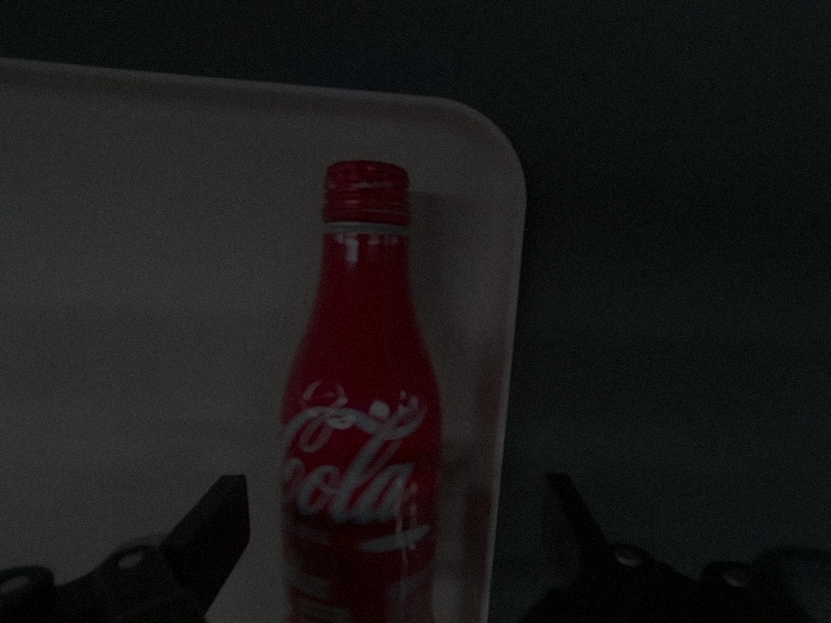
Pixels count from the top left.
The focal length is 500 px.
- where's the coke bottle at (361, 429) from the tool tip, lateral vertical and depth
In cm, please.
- For the jaws to reach the coke bottle at (361, 429), they need to travel 0.6 centimetres left, 2.5 centimetres up and 1.8 centimetres back.
